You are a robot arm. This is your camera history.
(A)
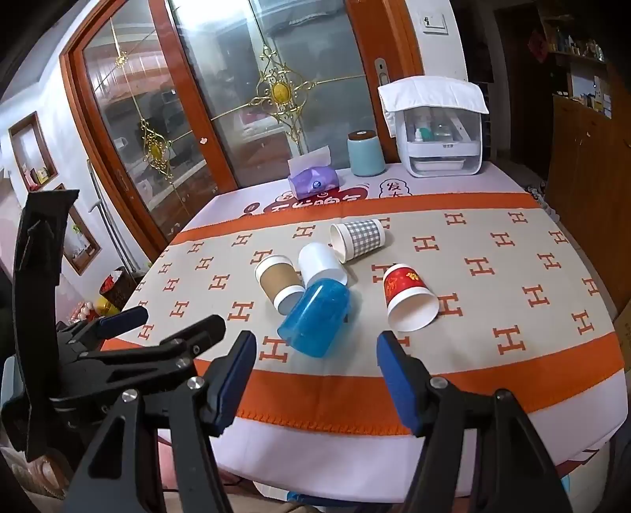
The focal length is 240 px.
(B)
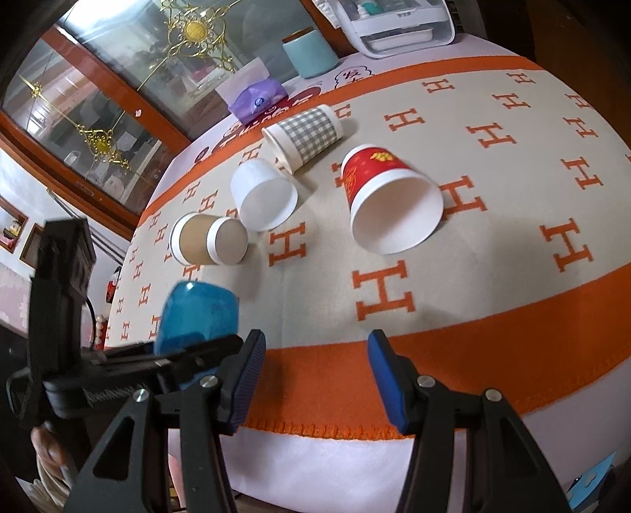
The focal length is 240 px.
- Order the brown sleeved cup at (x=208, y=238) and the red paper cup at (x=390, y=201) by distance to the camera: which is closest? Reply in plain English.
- The red paper cup, by the look of it.
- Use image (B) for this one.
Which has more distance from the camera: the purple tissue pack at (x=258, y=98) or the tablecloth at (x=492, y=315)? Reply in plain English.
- the purple tissue pack
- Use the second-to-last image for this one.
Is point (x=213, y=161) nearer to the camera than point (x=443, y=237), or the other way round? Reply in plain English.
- Point (x=443, y=237) is nearer.
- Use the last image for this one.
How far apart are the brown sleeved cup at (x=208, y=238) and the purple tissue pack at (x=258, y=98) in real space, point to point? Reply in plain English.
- Straight line: 16.8 inches.
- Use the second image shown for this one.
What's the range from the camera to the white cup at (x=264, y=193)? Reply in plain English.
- Roughly 9.3 inches from the viewpoint.
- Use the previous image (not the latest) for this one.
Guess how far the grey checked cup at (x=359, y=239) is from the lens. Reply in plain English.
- About 16.1 inches from the camera.
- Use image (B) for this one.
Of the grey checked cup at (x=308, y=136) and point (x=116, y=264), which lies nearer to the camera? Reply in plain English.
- The grey checked cup at (x=308, y=136) is closer to the camera.
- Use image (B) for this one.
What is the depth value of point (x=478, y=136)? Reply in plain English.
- I'd say 7.6 inches.
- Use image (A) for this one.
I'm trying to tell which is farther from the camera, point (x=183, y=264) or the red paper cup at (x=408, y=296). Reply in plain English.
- Point (x=183, y=264) is the more distant one.
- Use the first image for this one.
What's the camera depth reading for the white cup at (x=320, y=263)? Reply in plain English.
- Roughly 14.9 inches from the viewpoint.
